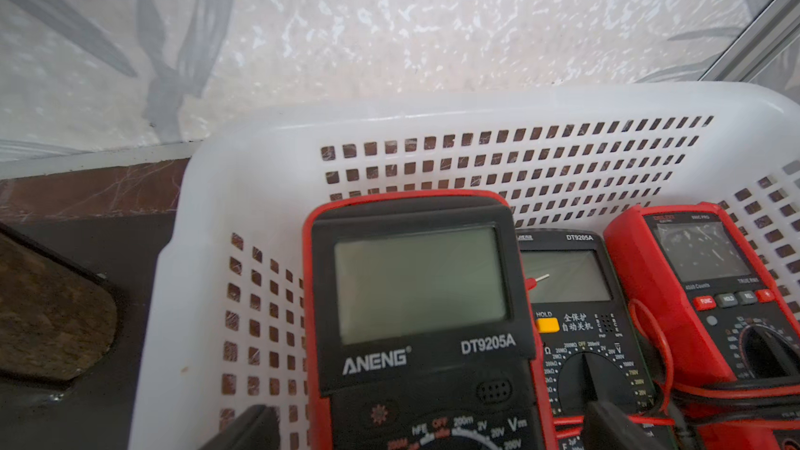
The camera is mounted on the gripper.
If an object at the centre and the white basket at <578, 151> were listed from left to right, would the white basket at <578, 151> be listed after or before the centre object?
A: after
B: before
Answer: A
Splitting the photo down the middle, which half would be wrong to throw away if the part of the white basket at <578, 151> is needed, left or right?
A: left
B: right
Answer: B
